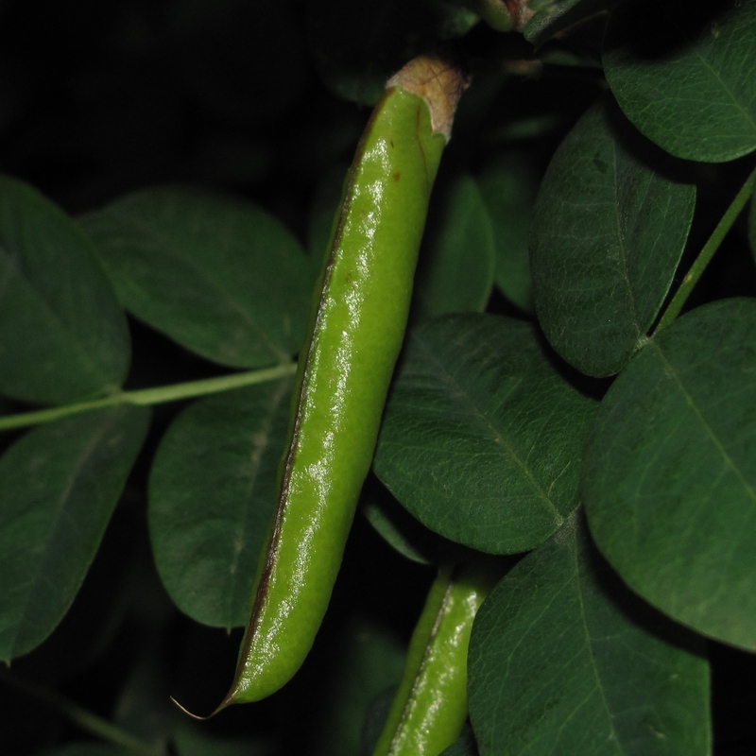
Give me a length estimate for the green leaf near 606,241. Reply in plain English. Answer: Roughly 0.7 inches.
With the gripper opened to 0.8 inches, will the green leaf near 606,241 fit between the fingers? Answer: yes
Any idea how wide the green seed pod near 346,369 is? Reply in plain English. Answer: 0.2 inches wide.
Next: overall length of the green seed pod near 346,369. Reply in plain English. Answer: About 1.7 inches.
